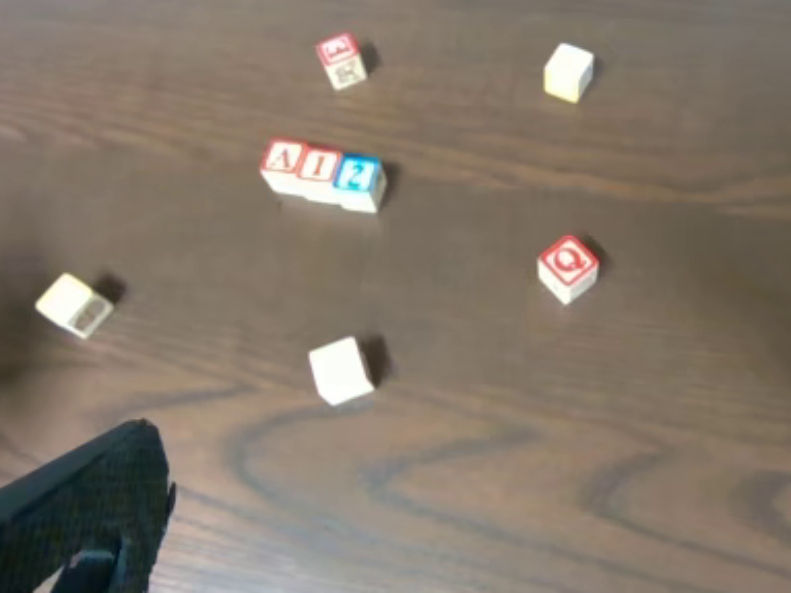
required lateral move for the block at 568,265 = right
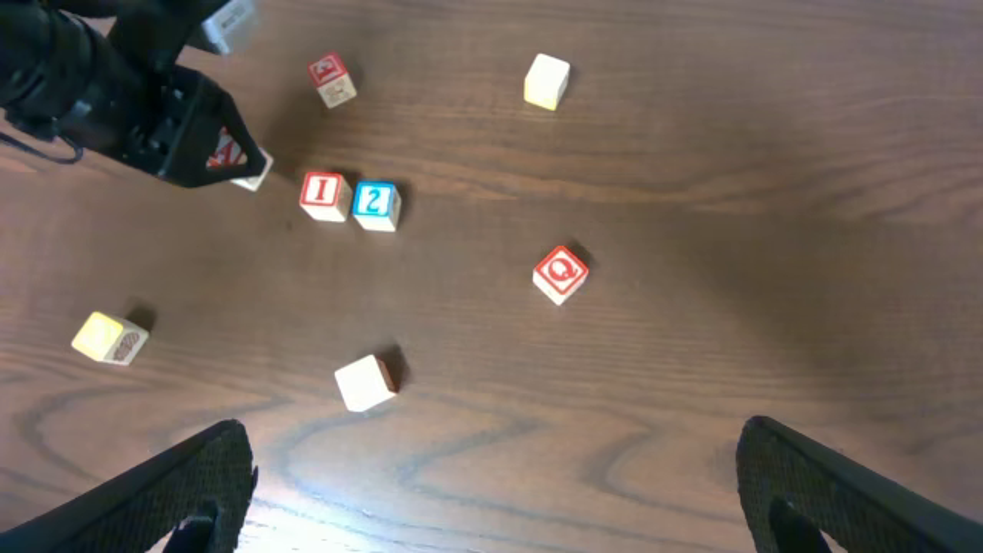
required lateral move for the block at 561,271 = right
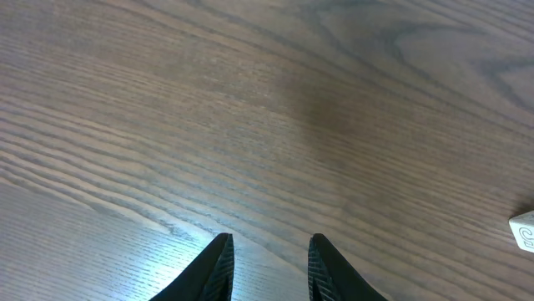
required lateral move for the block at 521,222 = right
